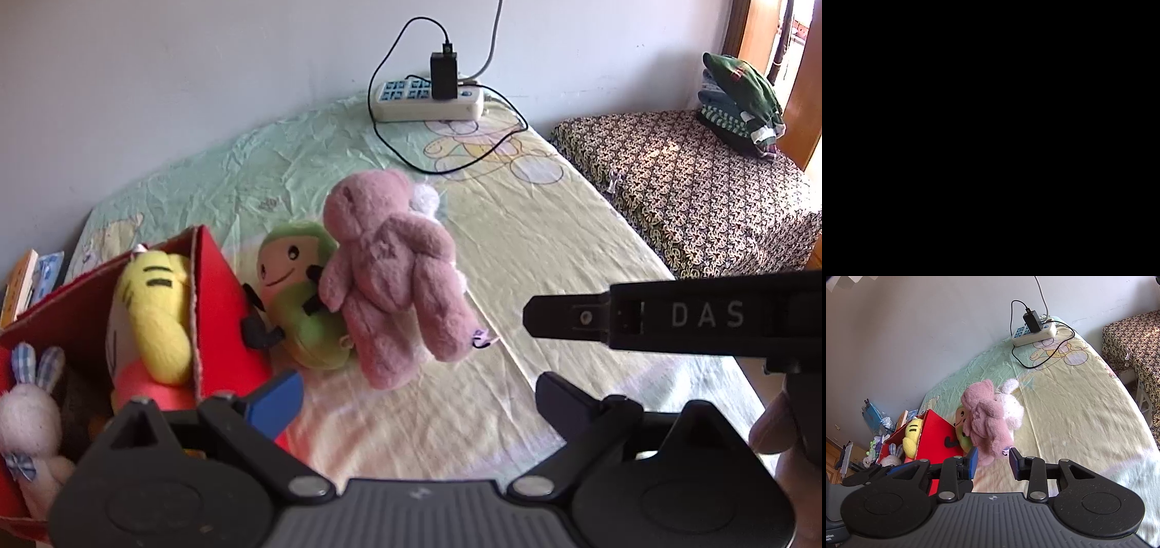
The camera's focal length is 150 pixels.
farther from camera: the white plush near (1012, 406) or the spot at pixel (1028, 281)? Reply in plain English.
My answer is the spot at pixel (1028, 281).
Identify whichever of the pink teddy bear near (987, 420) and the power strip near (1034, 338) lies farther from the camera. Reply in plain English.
That's the power strip.
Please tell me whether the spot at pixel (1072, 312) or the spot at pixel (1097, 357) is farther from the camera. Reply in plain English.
It would be the spot at pixel (1072, 312).
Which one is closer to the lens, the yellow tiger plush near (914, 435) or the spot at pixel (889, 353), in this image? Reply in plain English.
Looks like the yellow tiger plush near (914, 435).
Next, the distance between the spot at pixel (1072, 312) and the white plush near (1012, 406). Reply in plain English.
I'd say 56.2 centimetres.
